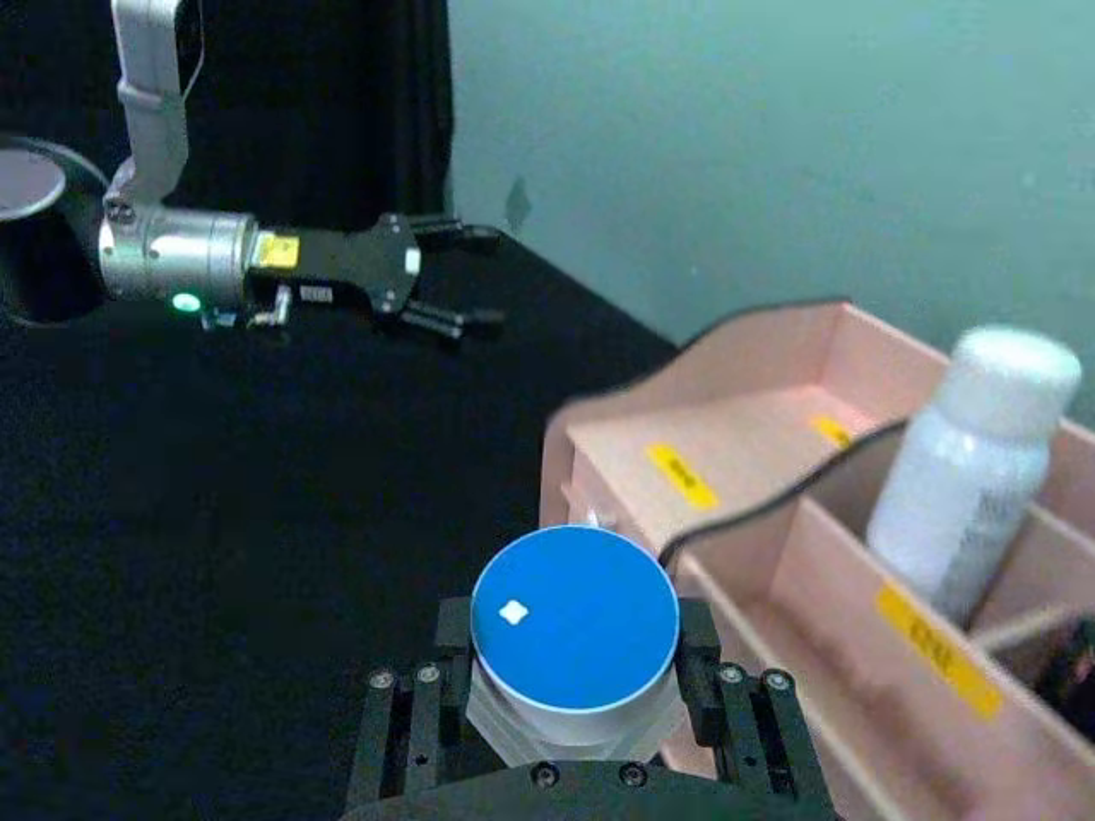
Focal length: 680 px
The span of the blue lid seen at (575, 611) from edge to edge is 4.5 centimeters.
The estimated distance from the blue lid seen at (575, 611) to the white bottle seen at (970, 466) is 15.5 centimeters.
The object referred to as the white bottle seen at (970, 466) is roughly 9.7 centimeters long.
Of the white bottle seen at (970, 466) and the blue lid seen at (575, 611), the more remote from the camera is the white bottle.
